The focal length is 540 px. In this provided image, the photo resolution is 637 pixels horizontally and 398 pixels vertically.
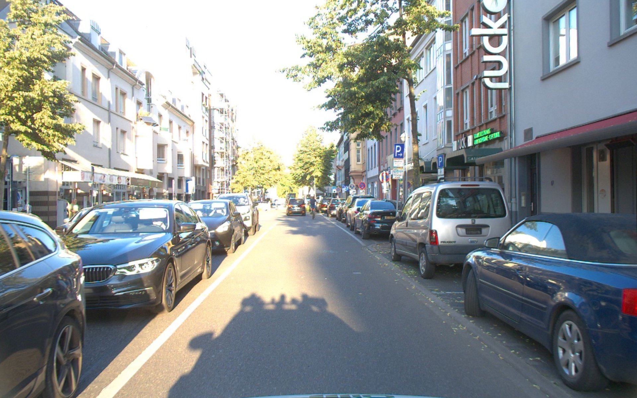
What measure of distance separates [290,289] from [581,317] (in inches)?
215

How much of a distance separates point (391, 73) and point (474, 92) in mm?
7057

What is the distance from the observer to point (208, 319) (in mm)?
6809

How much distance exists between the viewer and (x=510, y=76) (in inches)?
684

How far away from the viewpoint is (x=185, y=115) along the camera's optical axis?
60.9 meters

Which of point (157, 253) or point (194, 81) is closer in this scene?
point (157, 253)

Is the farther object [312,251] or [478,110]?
[478,110]

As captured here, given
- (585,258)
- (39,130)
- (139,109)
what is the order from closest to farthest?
(585,258)
(39,130)
(139,109)

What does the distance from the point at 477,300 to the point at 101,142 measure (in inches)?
1302

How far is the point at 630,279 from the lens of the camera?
3946 mm

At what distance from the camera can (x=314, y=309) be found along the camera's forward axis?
7.36m

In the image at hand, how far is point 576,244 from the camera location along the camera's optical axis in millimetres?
4821

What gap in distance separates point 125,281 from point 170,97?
50784 millimetres

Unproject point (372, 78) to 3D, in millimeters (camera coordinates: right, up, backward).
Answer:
(1503, 3475, -16583)

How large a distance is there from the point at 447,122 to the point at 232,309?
18.9m

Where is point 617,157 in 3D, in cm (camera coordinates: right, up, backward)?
(636, 78, -1158)

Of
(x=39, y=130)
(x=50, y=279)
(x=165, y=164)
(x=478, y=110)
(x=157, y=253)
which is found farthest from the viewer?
(x=165, y=164)

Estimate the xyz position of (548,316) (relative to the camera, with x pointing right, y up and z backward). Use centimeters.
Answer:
(205, -104, -487)

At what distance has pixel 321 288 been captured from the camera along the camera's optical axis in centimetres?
914

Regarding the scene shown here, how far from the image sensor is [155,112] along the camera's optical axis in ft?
157

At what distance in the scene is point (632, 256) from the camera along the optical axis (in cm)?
429

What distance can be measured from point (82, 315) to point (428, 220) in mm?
7184

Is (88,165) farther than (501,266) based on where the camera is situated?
Yes
